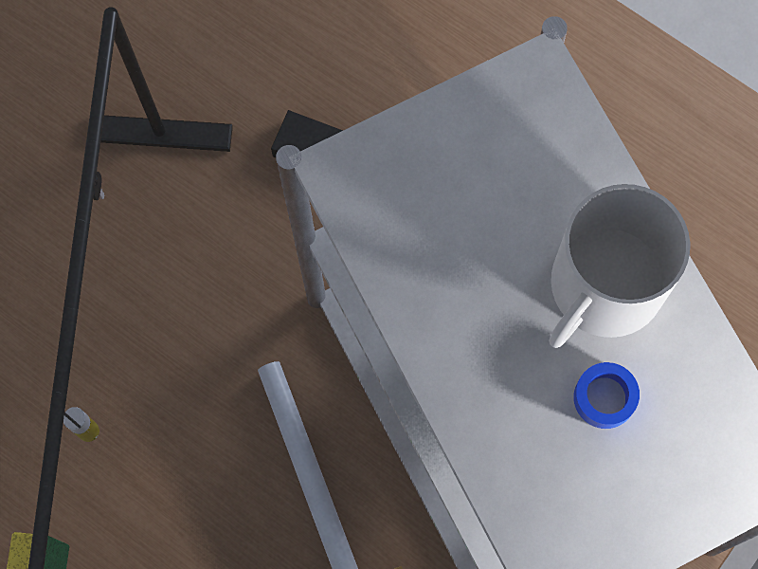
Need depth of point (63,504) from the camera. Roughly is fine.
about 1.6 m
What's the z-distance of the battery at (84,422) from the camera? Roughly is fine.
about 1.4 m
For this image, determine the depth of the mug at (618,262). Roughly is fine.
about 1.2 m
